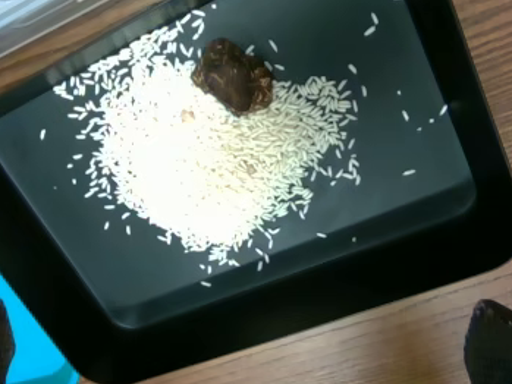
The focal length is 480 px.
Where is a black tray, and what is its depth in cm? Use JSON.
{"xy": [104, 283], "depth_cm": 31.8}
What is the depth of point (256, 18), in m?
0.24
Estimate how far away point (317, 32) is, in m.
0.24
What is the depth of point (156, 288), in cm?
31.4
